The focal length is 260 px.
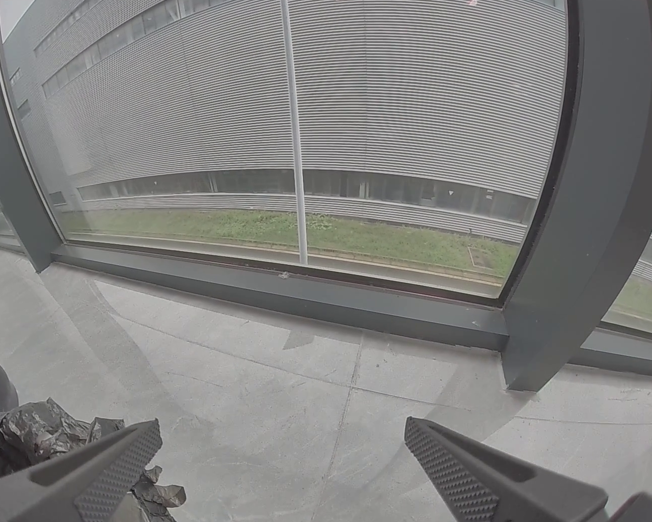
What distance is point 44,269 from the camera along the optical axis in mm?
650

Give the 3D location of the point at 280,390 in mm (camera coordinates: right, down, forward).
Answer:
(-65, 196, 365)

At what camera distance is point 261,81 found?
1.234 ft

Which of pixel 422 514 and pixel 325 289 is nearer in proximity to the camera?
pixel 422 514

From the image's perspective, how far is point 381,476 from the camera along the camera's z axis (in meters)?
0.267

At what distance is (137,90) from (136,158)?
159mm

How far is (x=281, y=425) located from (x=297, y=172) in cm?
40.3

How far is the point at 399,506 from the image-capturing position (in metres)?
0.235

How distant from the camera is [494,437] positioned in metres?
0.303

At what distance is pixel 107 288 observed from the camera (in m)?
0.558

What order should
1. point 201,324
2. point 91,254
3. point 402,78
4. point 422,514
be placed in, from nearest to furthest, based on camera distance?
point 422,514
point 402,78
point 201,324
point 91,254

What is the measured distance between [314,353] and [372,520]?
262 millimetres

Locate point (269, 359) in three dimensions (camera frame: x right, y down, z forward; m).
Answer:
(-0.092, 0.164, 0.411)

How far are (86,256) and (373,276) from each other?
85.4 cm

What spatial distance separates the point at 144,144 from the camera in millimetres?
472

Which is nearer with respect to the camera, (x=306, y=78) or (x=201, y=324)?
(x=306, y=78)

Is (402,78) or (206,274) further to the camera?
(206,274)

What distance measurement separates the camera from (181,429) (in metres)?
0.294

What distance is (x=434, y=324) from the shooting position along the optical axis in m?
0.430

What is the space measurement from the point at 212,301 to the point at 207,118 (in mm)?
370

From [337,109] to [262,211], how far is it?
0.230m

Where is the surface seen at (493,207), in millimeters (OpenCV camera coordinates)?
(272, -90, 398)

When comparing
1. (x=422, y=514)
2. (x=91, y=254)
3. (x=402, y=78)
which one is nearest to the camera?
(x=422, y=514)
